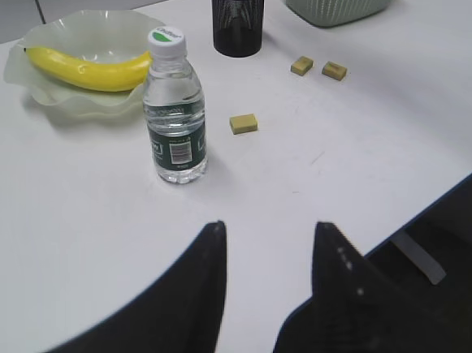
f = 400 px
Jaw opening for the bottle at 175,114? I'd say 5.7 cm.
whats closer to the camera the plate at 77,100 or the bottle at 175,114 Pretty sure it's the bottle.
